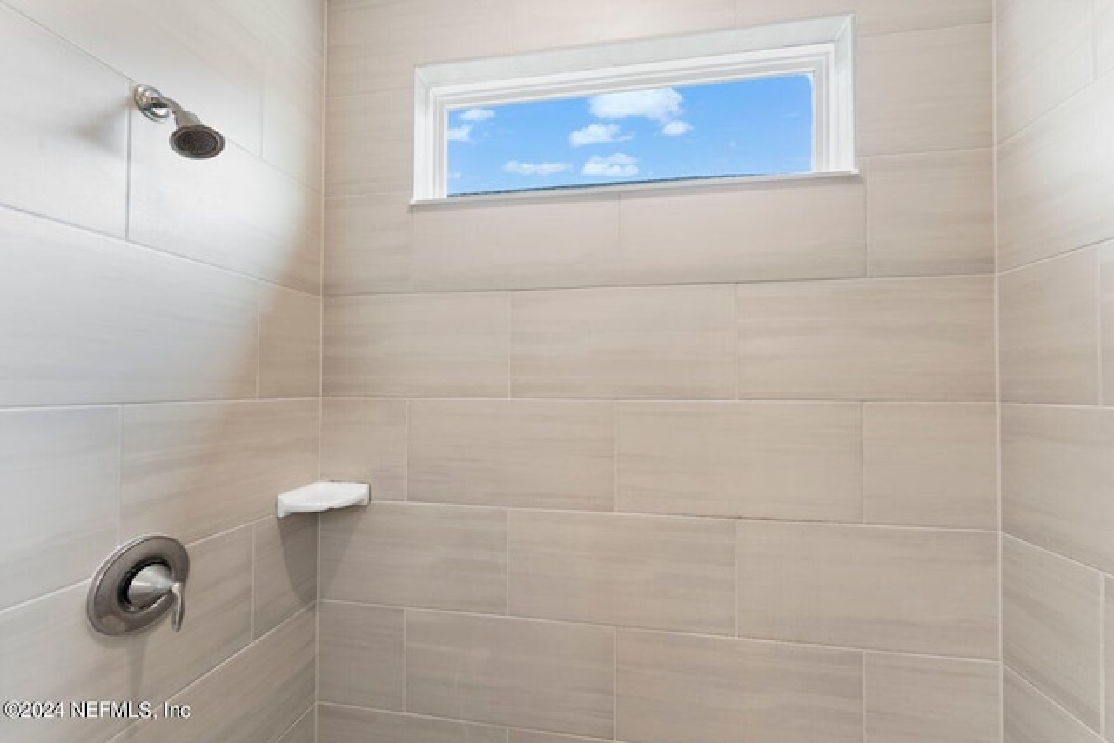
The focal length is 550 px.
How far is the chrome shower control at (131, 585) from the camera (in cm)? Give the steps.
Endpoints: (89, 587), (185, 587)
Physical size ≈ 14.9 cm
Size in the image = 185 - 89 = 96 px
Distance from the camera = focal length * physical size / size in the image = 550 * 14.9 / 96 = 85.4 cm
